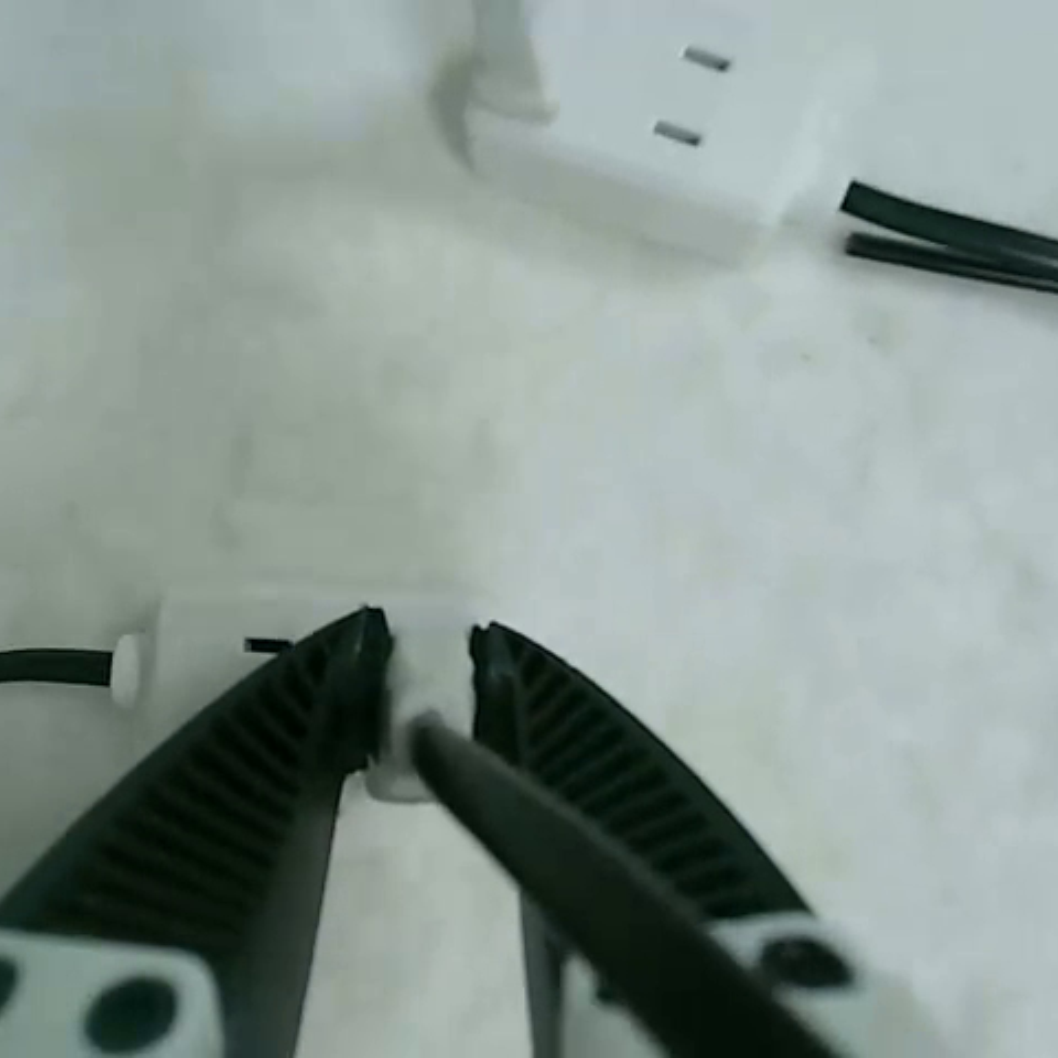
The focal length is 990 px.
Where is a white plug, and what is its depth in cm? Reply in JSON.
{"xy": [677, 122], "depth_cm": 16.0}
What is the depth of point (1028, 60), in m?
0.158
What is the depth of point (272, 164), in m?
0.164
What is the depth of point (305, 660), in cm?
12.2
